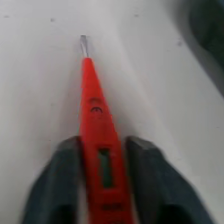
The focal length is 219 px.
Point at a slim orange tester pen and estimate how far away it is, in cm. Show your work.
Pixel: (95, 126)
Edges: (82, 149), (120, 145)
Apparent size = √((120 - 82)² + (149 - 145)²) = 38 px
Actual size ≈ 1.5 cm
Distance = focal length · actual size / apparent size = 219 · 1.5 / 38 = 8.6 cm
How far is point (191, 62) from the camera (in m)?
0.112
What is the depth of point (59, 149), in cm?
8.3
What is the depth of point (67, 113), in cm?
10.4
